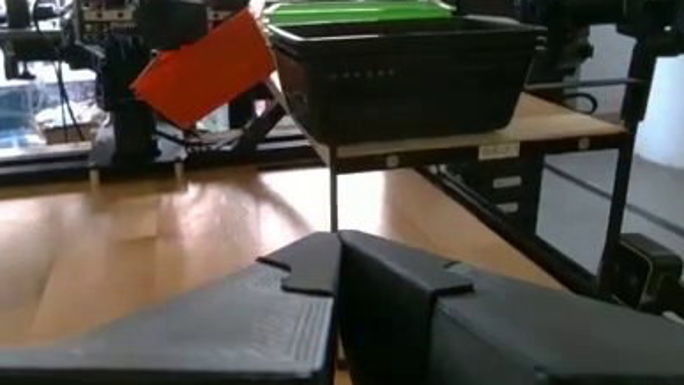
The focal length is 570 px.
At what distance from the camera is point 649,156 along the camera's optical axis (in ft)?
11.29

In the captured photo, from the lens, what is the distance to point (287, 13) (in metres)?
0.46

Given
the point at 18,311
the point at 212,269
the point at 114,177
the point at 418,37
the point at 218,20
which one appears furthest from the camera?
the point at 114,177

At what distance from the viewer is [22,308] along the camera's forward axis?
0.46m

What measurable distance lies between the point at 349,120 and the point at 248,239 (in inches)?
10.46

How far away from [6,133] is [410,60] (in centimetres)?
298.4

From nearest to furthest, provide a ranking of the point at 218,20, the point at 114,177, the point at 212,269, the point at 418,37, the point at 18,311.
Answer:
the point at 418,37 → the point at 18,311 → the point at 212,269 → the point at 218,20 → the point at 114,177

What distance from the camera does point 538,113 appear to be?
1.507 feet

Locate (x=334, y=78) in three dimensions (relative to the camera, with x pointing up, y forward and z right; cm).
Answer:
(6.9, 34.2, -0.5)

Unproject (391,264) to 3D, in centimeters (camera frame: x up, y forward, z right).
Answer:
(-0.9, 7.8, 0.6)

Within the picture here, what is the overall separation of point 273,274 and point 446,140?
33.0 centimetres

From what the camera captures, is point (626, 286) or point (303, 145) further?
point (303, 145)

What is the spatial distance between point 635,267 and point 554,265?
0.309 feet

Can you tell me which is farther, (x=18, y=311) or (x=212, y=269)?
(x=212, y=269)

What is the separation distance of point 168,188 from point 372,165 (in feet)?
1.40

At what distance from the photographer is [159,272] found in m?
0.52

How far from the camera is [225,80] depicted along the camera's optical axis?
625 millimetres

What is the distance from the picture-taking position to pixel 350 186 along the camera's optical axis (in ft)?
2.45

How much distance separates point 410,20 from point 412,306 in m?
0.42

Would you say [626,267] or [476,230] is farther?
[476,230]

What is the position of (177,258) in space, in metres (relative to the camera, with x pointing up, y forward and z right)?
(-0.064, 0.544, -0.160)

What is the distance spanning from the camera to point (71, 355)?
39mm

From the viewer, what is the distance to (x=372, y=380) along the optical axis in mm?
84
